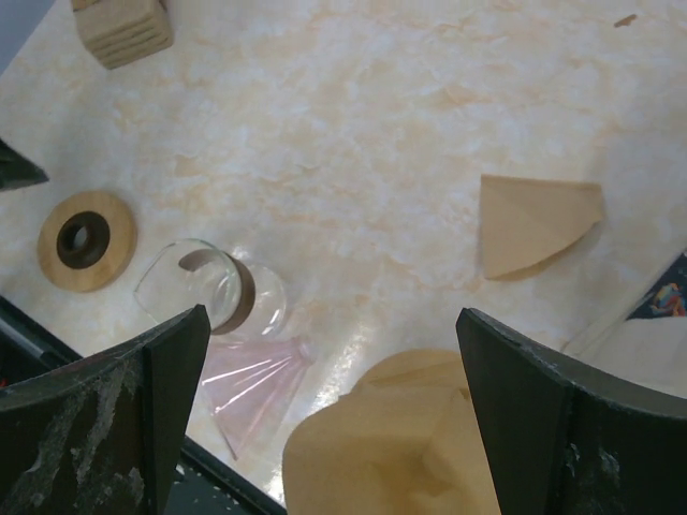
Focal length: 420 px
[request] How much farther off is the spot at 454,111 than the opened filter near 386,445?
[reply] 0.242 m.
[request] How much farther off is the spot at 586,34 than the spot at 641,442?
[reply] 0.392 m.
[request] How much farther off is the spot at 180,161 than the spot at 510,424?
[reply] 0.390 m.
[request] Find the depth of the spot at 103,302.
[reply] 0.473 m.
